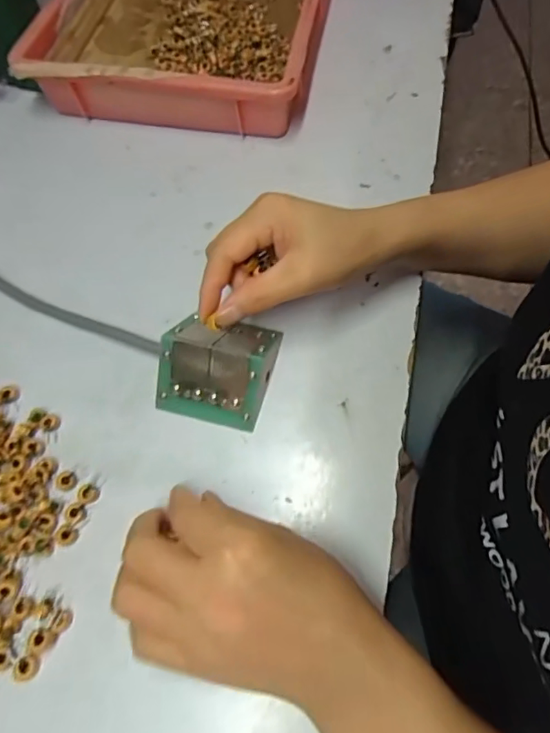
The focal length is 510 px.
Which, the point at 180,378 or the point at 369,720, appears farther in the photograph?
the point at 180,378

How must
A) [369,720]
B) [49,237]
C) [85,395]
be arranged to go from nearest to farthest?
[369,720] → [85,395] → [49,237]

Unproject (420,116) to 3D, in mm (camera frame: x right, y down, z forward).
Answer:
(138, -237, 446)

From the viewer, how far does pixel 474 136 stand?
136.6cm

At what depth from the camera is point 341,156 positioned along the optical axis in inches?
16.88

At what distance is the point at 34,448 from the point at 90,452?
0.035 m

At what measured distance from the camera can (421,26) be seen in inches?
19.72

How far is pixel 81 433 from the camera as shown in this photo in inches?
14.17

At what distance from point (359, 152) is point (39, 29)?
310 millimetres

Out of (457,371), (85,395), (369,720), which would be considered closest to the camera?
(369,720)

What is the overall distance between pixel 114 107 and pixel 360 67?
0.794ft

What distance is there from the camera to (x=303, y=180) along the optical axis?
16.52 inches

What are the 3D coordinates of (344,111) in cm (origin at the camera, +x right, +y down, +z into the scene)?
(6.6, -24.0, 44.7)

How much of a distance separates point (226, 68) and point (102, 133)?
0.429 feet

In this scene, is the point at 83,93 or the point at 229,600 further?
the point at 83,93

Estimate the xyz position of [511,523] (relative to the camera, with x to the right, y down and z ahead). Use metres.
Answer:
(0.116, 0.074, 0.251)

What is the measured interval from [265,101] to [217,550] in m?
0.333

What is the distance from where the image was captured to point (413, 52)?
484mm

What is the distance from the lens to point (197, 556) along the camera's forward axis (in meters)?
0.263

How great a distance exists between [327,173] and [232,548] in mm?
308

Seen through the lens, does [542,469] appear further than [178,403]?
No

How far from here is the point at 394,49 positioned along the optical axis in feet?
1.597

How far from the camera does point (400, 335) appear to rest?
36.3cm
